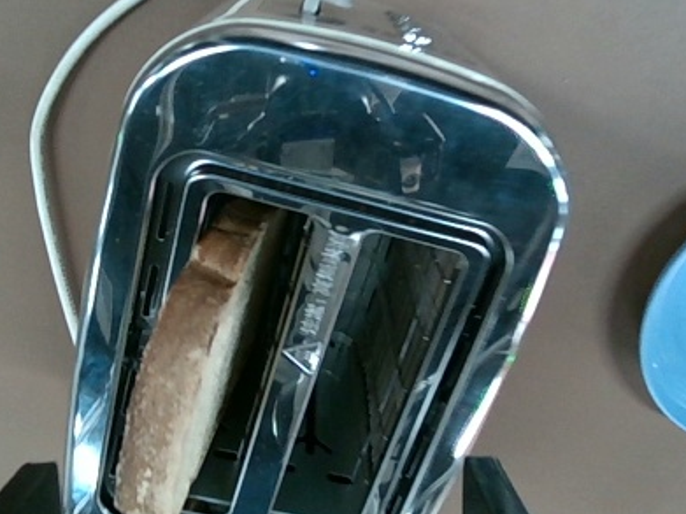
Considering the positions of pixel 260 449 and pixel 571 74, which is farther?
pixel 571 74

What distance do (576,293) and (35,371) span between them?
0.366m

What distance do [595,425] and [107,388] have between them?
1.221 feet

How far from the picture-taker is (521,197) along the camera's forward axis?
0.716ft

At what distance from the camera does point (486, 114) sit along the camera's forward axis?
0.206 metres

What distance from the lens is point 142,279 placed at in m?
0.227

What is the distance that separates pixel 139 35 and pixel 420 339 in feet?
0.774

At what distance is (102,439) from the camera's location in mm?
255

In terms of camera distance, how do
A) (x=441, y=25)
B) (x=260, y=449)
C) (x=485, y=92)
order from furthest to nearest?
(x=441, y=25) > (x=260, y=449) > (x=485, y=92)

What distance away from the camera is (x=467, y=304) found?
0.785 ft

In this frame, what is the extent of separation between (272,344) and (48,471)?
0.365 feet

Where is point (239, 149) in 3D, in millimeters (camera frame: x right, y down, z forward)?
(-32, -33, 208)

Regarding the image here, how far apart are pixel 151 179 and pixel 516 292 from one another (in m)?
0.127

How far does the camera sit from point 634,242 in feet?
1.422

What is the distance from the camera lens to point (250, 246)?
22.8cm

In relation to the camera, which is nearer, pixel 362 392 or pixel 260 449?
pixel 260 449

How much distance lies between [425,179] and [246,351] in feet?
0.314

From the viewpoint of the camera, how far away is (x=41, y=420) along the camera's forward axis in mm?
479

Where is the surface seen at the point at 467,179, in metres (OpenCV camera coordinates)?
(0.039, -0.024, 0.214)

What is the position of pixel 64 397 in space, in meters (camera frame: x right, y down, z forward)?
(-0.195, 0.098, 0.471)

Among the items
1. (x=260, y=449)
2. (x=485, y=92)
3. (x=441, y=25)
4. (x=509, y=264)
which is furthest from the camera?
(x=441, y=25)

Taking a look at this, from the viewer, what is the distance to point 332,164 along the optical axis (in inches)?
8.27

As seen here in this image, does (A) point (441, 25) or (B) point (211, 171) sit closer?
(B) point (211, 171)
